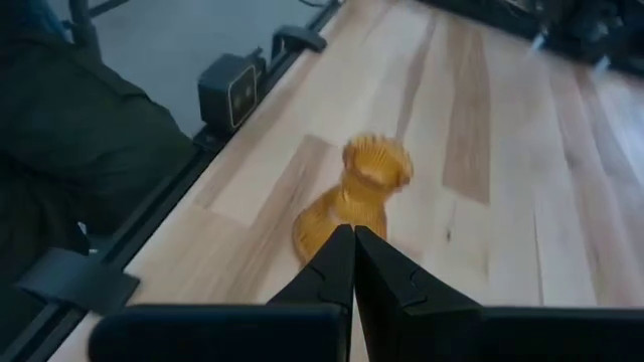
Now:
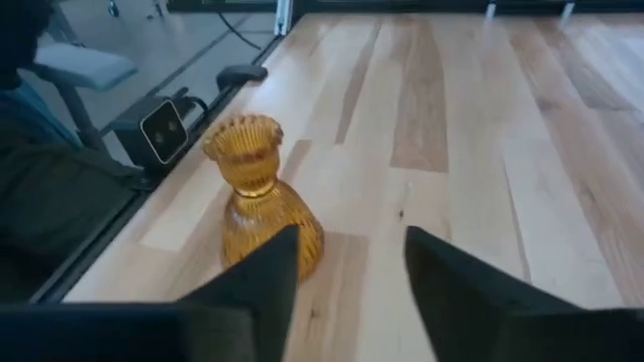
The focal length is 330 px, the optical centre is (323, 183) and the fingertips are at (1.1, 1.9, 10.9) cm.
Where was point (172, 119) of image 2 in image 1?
[250, 84]
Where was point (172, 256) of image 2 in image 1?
[244, 229]
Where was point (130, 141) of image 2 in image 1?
[210, 99]
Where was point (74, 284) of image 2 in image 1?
[148, 238]
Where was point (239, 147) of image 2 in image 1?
[369, 166]
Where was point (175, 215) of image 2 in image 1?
[243, 185]
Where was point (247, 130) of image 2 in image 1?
[379, 154]
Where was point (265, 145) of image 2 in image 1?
[391, 176]
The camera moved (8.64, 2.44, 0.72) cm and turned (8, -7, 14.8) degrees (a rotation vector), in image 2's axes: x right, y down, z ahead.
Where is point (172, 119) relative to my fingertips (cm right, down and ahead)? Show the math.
Same point in image 1: (250, 84)
Lens distortion: small
Corrected for the turn = (250, 84) rotated by (-8, 7, -14.8) degrees = (277, 149)
Disparity in x = 277 - 172 = 105 px
Pixels from centre = 277 - 323 = -46 px
Depth = (focal length * move right - pixels from centre * move ahead) / disparity = (330 * 8.64 - (-46) * 0.72) / 105 = (2851.2 - (-33.12)) / 105 = 2884.32 / 105 = 27.5 cm
Right of the camera = (x - centre x) * depth / focal length = (172 - 323) * 27.5 / 330 = -12.6 cm
Down from the camera = (y - centre y) * depth / focal length = (119 - 183) * 27.5 / 330 = -5.3 cm
Offset = (right, down, depth) - fingertips = (-12.6, -5.3, 27.5) - (1.1, 1.9, 10.9) = (-13.7, -7.2, 16.6) cm
Between the fingers? no
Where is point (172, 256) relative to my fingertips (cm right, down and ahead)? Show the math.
Same point in image 1: (244, 229)
Lens distortion: small
Corrected for the turn = (244, 229) rotated by (-8, 7, -14.8) degrees = (304, 289)
Disparity in x = 304 - 172 = 132 px
Pixels from centre = 304 - 323 = -19 px
Depth = (focal length * move right - pixels from centre * move ahead) / disparity = (330 * 8.64 - (-19) * 0.72) / 132 = (2851.2 - (-13.68)) / 132 = 2864.88 / 132 = 21.7 cm
Right of the camera = (x - centre x) * depth / focal length = (172 - 323) * 21.7 / 330 = -9.9 cm
Down from the camera = (y - centre y) * depth / focal length = (256 - 183) * 21.7 / 330 = 4.8 cm
Offset = (right, down, depth) - fingertips = (-9.9, 4.8, 21.7) - (1.1, 1.9, 10.9) = (-11.0, 2.9, 10.8) cm
Between the fingers? no
